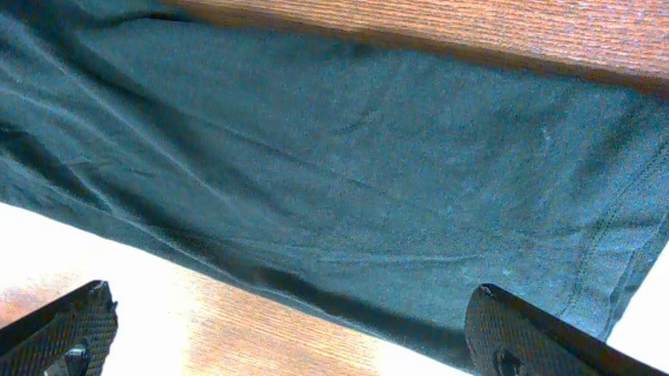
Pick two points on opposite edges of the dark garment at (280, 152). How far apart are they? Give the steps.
Actual size: about 17.9 cm
Endpoints: (250, 290), (306, 37)
Apparent size = sqrt((306 - 250)^2 + (290 - 37)^2) = 259 px
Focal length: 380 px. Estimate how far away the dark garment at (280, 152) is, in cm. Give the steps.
Distance from the camera = focal length * actual size / apparent size = 380 * 17.9 / 259 = 26.3 cm
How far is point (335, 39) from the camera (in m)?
0.22
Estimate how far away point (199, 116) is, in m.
0.26
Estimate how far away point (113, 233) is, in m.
0.30
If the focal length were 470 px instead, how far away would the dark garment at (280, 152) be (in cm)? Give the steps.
Distance from the camera = focal length * actual size / apparent size = 470 * 17.9 / 259 = 32.5 cm
